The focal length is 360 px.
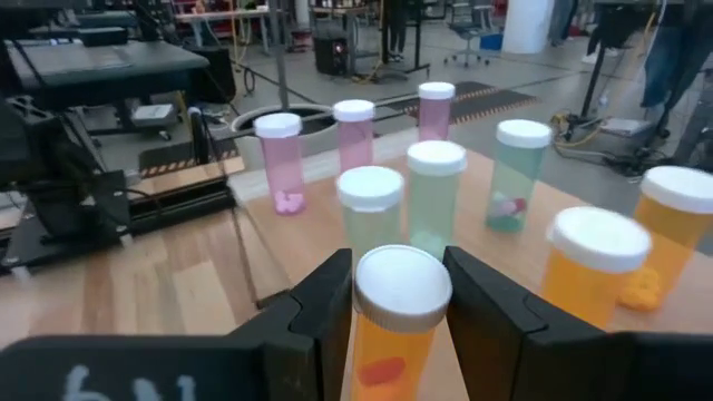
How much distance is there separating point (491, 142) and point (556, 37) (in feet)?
11.61

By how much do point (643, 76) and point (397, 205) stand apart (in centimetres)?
318.6

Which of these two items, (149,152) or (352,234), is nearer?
(352,234)

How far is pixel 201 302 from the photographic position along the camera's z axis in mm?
370

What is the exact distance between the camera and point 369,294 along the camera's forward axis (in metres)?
0.09

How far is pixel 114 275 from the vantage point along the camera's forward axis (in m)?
0.41

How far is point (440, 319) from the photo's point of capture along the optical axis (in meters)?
0.09

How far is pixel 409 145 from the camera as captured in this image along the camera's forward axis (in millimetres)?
325

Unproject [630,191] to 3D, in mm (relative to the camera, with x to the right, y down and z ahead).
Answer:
(1594, -66, 2111)

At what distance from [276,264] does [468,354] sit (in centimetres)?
14.3

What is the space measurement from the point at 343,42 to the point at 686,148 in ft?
12.54

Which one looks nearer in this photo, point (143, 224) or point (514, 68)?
point (143, 224)

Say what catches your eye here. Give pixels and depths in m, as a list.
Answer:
- orange medicine bottle (398, 323): 0.086 m

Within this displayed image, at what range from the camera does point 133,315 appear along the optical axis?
0.36 metres

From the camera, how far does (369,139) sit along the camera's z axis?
244 mm

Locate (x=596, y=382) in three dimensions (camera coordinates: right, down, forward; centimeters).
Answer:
(2.9, 2.2, 4.4)

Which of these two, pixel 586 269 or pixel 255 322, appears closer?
pixel 255 322

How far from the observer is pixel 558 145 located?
265.1 cm
